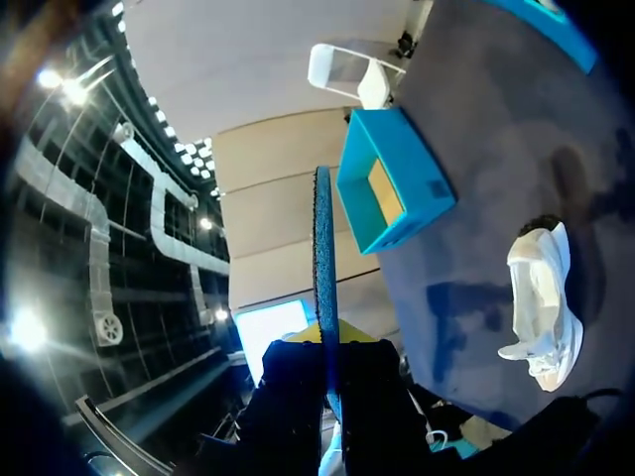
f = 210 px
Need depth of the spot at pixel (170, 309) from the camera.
147.2 inches

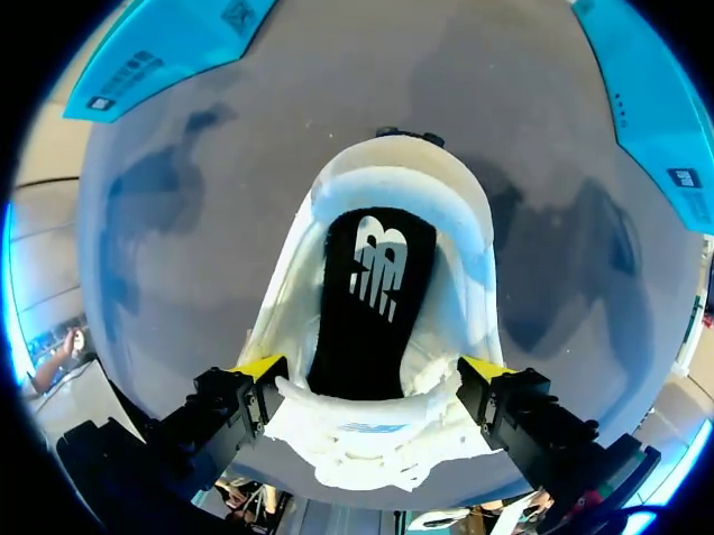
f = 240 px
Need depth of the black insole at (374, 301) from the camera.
5.2 inches

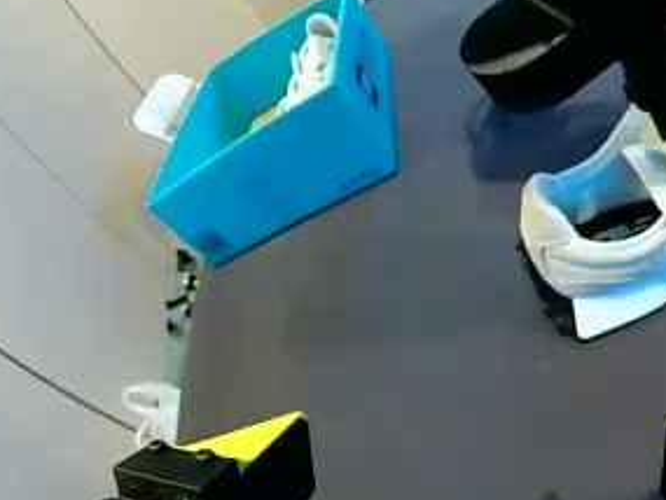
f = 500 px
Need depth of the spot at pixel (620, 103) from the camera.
16.8 inches

